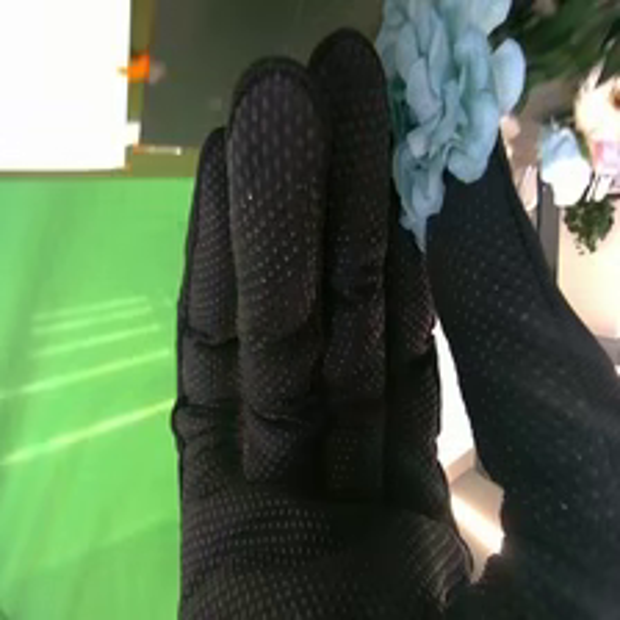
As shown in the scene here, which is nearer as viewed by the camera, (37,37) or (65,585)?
(37,37)

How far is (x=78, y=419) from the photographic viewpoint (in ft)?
3.305

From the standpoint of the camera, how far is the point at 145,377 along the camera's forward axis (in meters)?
1.114

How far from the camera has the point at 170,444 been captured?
118.8 cm

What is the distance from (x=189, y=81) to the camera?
14.4 centimetres

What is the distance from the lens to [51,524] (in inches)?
39.14

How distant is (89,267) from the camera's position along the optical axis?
997 mm

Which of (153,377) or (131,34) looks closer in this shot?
(131,34)

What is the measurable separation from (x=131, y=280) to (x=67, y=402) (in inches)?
11.20

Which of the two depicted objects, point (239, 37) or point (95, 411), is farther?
point (95, 411)

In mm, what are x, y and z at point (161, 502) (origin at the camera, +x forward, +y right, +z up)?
(1196, -582, -421)

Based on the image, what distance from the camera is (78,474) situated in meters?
1.021

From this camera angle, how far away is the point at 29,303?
92.5cm

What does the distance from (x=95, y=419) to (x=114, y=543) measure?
0.914 ft

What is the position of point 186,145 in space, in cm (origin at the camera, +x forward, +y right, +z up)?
(23.9, -9.7, 7.0)

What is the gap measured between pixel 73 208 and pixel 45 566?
65.1cm

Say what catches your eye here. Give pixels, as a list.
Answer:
- pale blue bloom (449, 84)

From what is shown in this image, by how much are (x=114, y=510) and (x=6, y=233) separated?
23.26 inches
